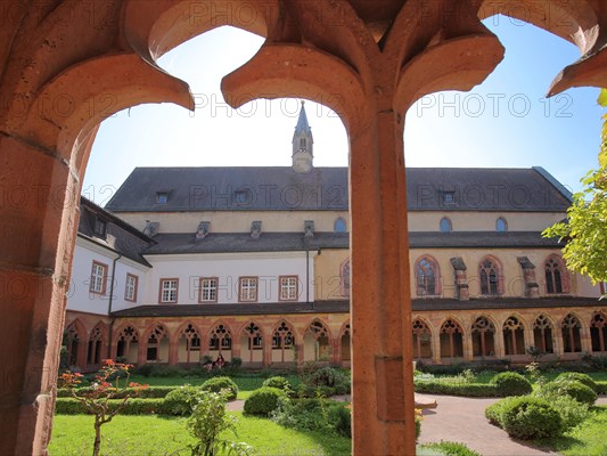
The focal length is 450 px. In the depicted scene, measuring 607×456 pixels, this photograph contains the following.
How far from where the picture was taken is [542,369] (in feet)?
67.3

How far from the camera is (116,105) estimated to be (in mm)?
1847

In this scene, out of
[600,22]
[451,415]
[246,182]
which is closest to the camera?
[600,22]

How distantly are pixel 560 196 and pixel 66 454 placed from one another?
1275 inches

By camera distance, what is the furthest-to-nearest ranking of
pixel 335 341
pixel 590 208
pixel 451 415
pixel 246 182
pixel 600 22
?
pixel 246 182 > pixel 335 341 > pixel 451 415 > pixel 590 208 > pixel 600 22

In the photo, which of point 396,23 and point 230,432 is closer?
point 396,23

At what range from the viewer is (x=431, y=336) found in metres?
23.7

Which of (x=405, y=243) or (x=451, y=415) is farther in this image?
(x=451, y=415)

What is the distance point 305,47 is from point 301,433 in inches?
321

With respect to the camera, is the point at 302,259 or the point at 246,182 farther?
the point at 246,182

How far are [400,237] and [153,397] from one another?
1370cm

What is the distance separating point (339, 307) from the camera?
889 inches

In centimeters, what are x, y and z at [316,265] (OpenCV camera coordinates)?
(72, 213, 2580)

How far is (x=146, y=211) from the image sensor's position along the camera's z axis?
29188mm

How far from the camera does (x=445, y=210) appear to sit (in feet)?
95.5

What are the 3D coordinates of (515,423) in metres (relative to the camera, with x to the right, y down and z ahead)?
(4.23, 3.90, 9.00)

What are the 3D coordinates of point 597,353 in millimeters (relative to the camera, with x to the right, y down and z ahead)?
(15834, 6782, 24301)

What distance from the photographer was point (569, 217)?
6.76 meters

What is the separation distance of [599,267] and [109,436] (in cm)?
856

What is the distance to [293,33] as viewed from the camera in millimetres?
1863

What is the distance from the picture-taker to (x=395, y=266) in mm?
1569

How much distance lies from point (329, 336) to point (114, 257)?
35.9ft

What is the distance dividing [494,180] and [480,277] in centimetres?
908
